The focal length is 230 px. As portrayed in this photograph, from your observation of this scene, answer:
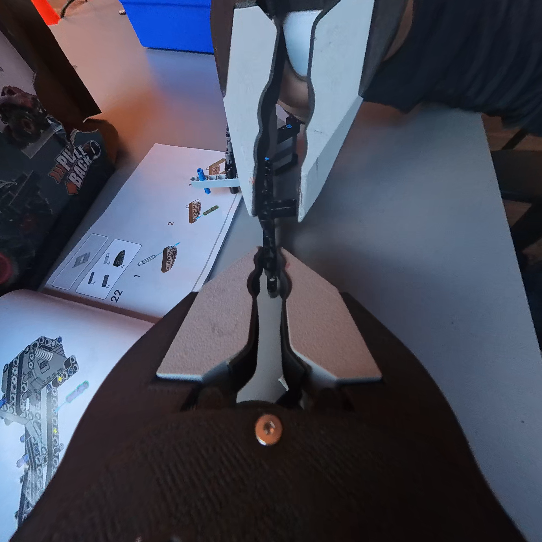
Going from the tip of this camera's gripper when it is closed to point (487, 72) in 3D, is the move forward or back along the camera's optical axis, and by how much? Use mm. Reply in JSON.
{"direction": "forward", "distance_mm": 75}

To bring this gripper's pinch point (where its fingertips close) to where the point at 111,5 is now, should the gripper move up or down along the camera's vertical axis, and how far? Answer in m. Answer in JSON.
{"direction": "up", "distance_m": 0.555}

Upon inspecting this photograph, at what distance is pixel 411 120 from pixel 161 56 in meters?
0.398

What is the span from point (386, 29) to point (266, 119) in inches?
2.52

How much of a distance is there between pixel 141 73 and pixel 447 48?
396mm

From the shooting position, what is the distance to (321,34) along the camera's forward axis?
10.8 centimetres

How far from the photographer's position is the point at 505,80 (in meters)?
0.229

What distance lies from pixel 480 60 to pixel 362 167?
14.4cm

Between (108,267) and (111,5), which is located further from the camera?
(111,5)

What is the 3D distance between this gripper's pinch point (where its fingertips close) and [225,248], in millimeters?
61

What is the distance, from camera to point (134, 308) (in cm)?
17.2

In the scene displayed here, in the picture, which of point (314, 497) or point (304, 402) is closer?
point (314, 497)

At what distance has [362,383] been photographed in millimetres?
63

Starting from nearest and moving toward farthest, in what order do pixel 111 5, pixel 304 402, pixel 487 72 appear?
pixel 304 402
pixel 487 72
pixel 111 5

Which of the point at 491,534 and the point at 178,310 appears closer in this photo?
the point at 491,534

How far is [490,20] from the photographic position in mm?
201

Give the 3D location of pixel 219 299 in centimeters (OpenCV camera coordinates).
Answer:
(-2.1, 1.1, 9.1)

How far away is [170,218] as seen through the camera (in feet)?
0.702

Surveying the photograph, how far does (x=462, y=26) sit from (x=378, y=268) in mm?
227

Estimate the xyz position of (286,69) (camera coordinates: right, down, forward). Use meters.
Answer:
(0.010, -0.129, 0.146)

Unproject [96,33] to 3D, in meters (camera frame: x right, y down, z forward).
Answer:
(-0.326, -0.444, 0.425)

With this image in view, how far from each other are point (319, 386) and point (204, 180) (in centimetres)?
19.1

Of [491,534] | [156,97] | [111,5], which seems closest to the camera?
[491,534]

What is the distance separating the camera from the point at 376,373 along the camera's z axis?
0.213 ft

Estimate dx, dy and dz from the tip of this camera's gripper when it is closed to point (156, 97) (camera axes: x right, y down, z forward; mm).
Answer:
(-157, -224, 161)

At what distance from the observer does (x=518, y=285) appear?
0.559 feet

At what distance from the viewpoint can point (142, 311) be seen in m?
0.171
